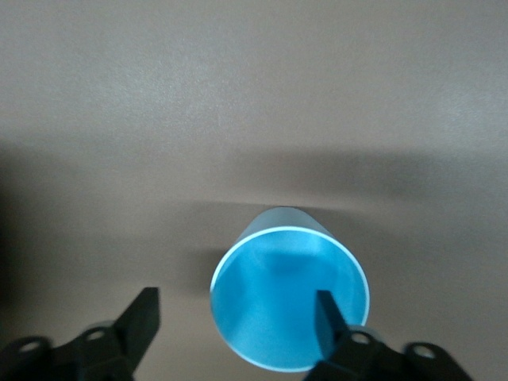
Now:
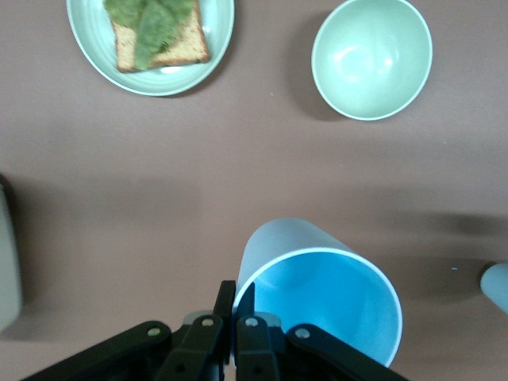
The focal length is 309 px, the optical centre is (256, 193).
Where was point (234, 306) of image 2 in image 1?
on the gripper
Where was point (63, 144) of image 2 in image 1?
[90, 75]
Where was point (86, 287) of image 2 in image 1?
hidden
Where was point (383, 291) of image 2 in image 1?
moved
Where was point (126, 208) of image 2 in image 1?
[205, 209]
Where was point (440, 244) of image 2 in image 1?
out of view
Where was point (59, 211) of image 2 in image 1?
[74, 212]
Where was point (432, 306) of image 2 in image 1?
out of view
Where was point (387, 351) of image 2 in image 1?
moved
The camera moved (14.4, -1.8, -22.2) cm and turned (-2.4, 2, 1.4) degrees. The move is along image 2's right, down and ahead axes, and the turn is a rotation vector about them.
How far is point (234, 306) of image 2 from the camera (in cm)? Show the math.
In image 1: it moves with the camera, so can't triangulate
Estimated depth ≈ 13.3 cm
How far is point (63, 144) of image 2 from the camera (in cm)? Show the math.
In image 1: (90, 75)
Lens distortion: small
Without the rotation = (90, 75) rotated by (2.4, -2, -1.4) degrees = (70, 62)
Shift in y = 62 - 144 = -82 px
Pixels from centre = 62 - 193 = -131 px
Depth = (focal length * move down - pixels from centre * move ahead) / shift = (309 * (-1.8) - (-131) * (-22.2)) / (-82) = (-556.2 - 2908.2) / (-82) = -3464.4 / (-82) = 42.2 cm
